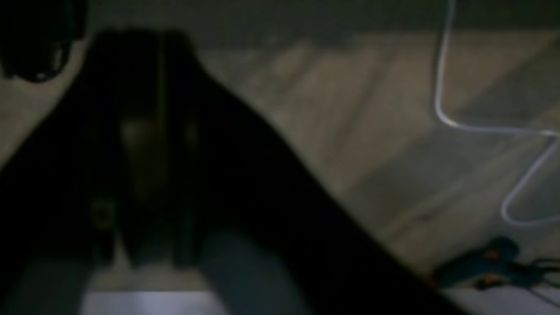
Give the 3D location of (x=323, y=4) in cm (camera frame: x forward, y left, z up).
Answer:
(62.4, -4.5, 16.7)

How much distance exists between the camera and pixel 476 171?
857mm

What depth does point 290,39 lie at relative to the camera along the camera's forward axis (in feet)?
2.120

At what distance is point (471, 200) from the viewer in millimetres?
899

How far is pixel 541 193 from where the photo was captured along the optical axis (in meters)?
0.918

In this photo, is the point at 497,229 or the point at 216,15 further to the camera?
the point at 497,229

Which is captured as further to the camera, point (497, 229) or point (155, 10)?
point (497, 229)

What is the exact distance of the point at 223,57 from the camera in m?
0.642

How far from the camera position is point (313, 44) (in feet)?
2.156

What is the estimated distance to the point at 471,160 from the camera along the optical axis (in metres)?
0.842

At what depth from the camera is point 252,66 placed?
2.163 feet

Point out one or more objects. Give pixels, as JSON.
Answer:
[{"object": "white cable", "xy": [440, 84]}]

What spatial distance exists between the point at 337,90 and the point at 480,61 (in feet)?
0.554

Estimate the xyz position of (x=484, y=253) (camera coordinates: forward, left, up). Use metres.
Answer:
(0.990, -0.313, -0.149)

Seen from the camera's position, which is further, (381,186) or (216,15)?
(381,186)

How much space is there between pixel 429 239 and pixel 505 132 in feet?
0.720

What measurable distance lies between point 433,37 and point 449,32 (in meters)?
0.018

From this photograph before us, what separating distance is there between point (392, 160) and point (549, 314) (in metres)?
0.444
